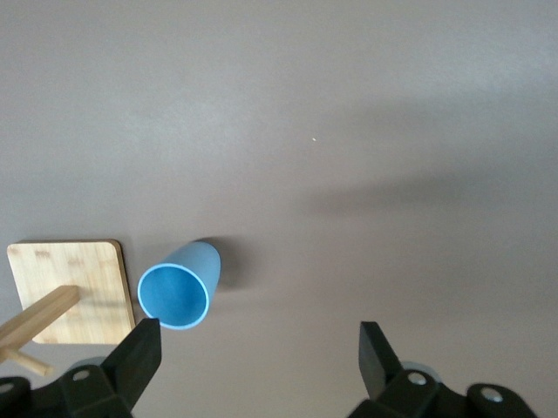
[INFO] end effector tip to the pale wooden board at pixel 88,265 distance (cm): 39.4
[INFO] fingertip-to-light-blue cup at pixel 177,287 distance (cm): 28.8
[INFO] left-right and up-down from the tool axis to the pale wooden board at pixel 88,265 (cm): left by 25.7; down by 3.6
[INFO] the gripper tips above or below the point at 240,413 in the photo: above
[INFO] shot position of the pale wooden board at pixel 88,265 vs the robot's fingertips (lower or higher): higher
